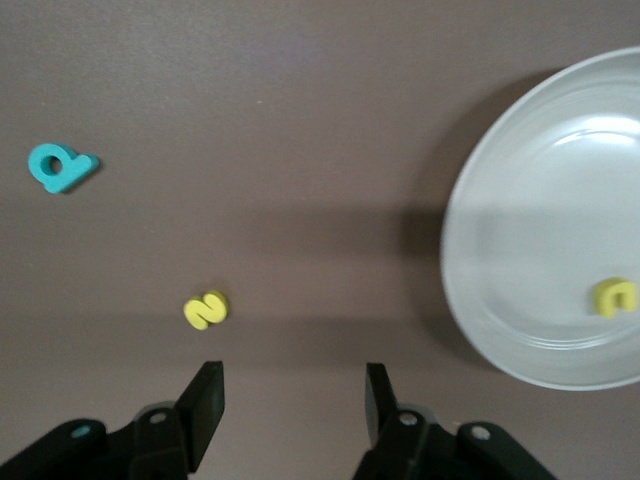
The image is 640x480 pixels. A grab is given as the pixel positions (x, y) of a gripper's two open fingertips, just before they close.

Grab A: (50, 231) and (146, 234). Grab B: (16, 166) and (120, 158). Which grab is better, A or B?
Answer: B

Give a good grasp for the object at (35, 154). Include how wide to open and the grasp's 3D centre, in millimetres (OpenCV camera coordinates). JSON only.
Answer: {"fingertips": [[36, 126], [94, 196]], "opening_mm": 47, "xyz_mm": [-145, -45, 217]}

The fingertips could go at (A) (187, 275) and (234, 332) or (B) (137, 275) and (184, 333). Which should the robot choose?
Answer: A

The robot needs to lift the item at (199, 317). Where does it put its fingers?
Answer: [[190, 279], [223, 334]]

